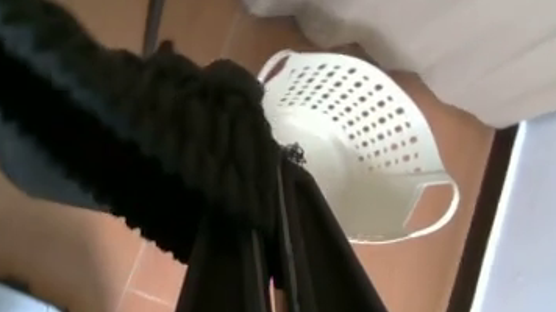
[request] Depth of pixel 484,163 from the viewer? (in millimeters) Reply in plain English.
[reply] The camera sees pixel 484,163 at a depth of 1537 mm.
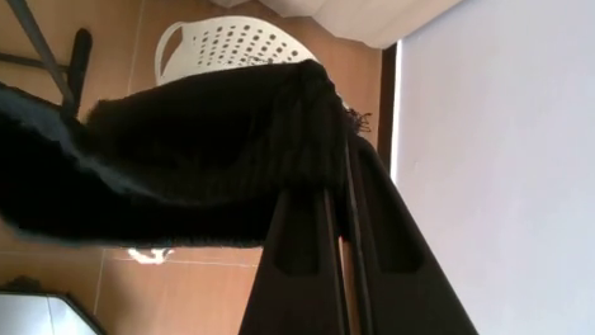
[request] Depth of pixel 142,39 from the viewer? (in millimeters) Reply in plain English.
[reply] The camera sees pixel 142,39 at a depth of 1211 mm.
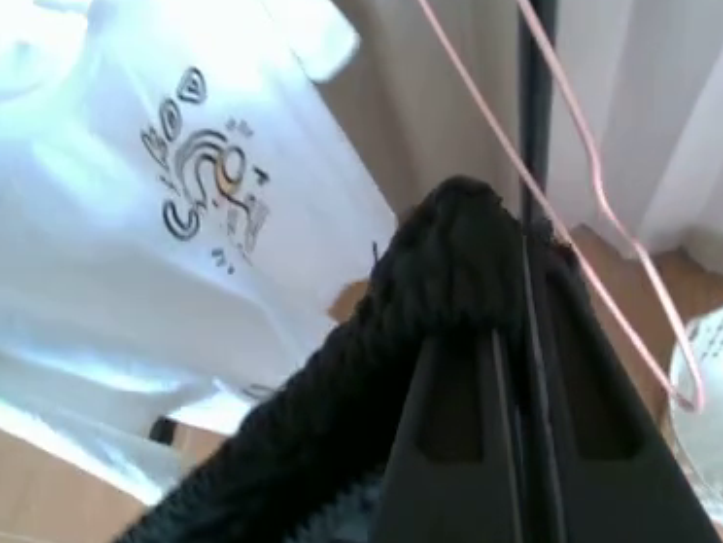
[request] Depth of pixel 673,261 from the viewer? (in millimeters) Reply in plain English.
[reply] The camera sees pixel 673,261 at a depth of 1291 mm.
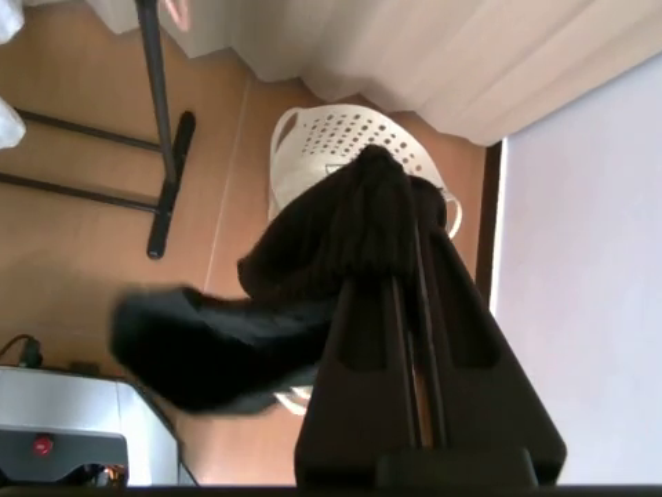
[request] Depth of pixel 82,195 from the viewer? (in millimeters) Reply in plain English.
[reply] The camera sees pixel 82,195 at a depth of 1160 mm.
